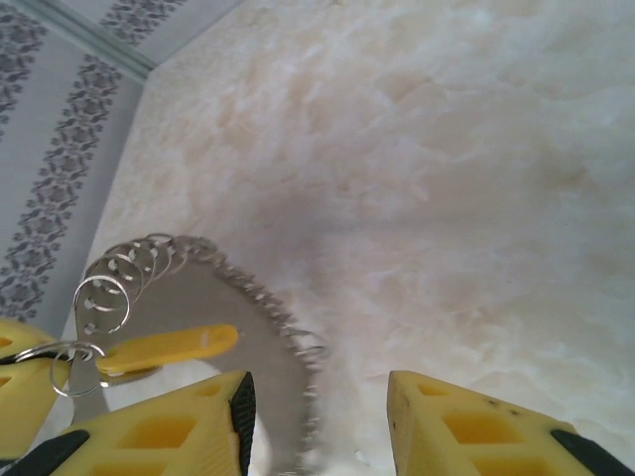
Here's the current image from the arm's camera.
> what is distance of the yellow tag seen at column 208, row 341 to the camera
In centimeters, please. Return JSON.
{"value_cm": 14.5}
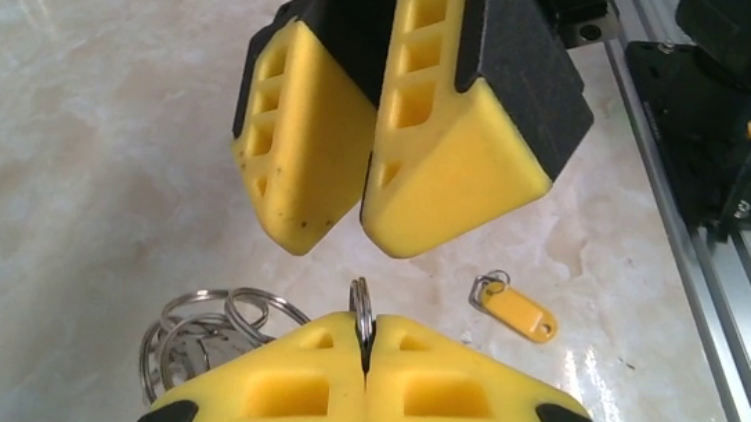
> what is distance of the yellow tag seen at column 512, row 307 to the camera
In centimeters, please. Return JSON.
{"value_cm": 33.4}
